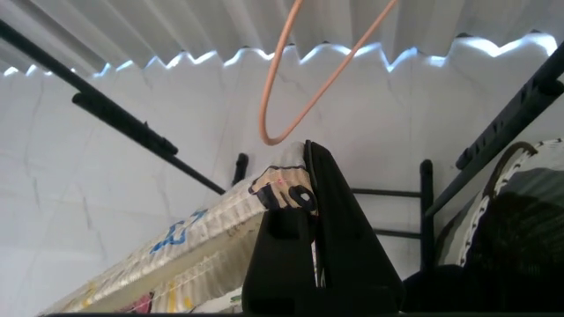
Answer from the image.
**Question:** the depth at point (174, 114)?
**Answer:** about 150.8 centimeters

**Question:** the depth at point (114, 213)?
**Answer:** about 135.2 centimeters

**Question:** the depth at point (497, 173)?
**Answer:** about 52.8 centimeters

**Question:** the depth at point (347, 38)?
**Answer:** about 131.8 centimeters

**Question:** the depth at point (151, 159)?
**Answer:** about 140.0 centimeters

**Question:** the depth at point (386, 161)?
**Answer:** about 111.2 centimeters

